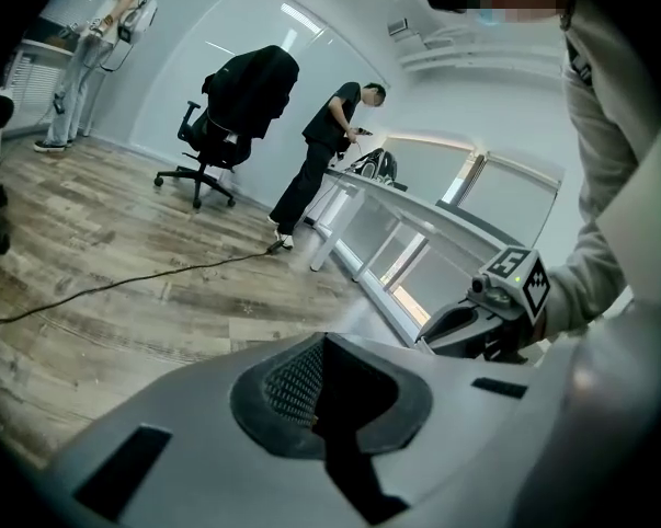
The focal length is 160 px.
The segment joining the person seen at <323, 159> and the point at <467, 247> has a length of 1224 mm.
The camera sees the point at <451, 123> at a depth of 1138 mm.
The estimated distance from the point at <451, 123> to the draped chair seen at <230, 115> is 1956 mm.
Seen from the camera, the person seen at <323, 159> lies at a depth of 1236 mm.
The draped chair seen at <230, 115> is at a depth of 601 mm.
